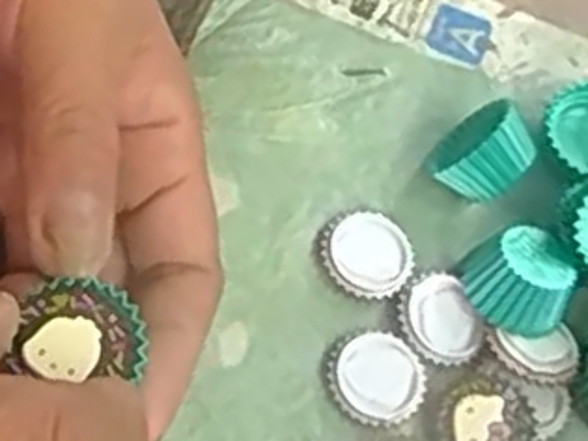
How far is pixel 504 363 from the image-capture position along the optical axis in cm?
33.8

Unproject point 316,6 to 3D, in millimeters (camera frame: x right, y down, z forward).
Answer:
(7, -72, 384)

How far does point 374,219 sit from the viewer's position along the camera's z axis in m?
0.352

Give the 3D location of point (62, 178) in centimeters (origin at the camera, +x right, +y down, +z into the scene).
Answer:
(-5.2, -0.9, 25.0)

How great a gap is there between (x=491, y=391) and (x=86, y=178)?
14.2cm

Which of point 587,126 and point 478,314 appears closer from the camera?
point 478,314

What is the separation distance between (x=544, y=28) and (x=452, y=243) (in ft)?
0.295

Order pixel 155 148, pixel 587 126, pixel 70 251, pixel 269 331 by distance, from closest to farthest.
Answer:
pixel 70 251 → pixel 155 148 → pixel 269 331 → pixel 587 126

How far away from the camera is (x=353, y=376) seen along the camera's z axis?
332 mm

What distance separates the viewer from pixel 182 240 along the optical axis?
11.12 inches

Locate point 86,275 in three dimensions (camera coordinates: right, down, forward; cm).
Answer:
(-4.5, 1.2, 24.5)

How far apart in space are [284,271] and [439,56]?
9.7 cm

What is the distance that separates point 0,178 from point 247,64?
101mm

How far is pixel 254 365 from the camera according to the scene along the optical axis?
13.08 inches

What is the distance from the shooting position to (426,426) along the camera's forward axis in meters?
0.335

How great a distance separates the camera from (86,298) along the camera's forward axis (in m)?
0.247

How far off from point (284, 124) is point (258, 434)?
0.325ft

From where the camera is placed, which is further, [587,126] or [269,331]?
[587,126]

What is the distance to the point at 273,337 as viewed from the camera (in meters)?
0.336

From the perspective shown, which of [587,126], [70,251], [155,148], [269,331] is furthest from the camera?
[587,126]

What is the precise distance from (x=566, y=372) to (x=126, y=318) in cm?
14.8

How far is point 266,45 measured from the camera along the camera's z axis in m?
0.371

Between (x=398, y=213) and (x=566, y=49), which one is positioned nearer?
(x=398, y=213)
